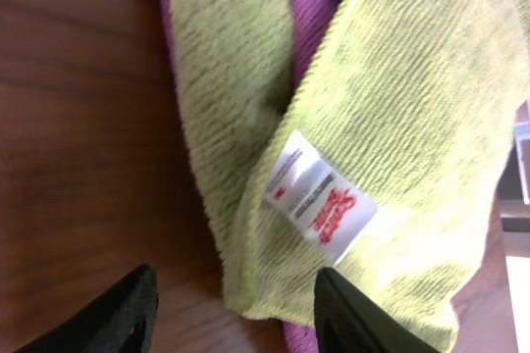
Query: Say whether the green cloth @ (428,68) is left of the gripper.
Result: No
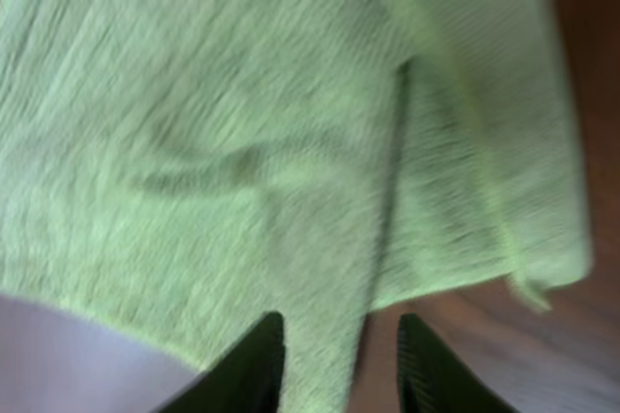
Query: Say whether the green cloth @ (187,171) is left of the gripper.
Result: Yes
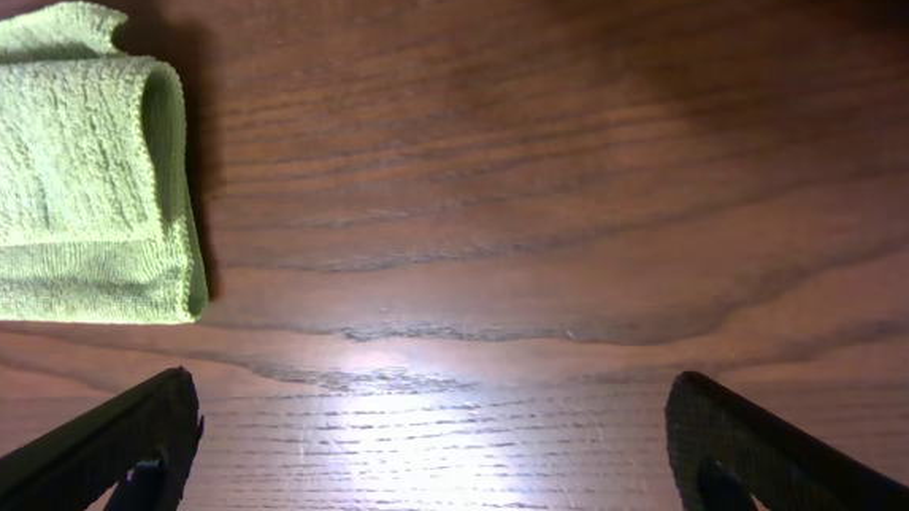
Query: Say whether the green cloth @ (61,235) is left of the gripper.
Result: Yes
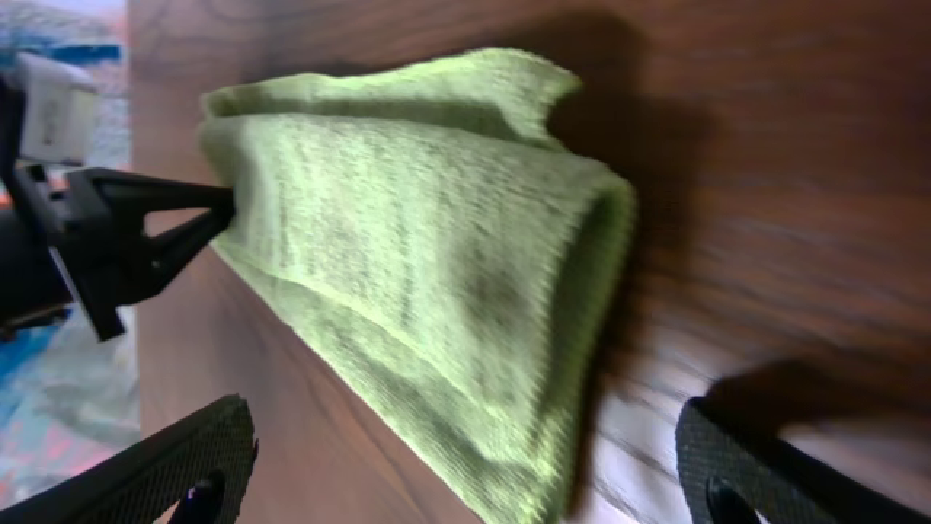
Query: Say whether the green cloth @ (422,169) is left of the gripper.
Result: Yes
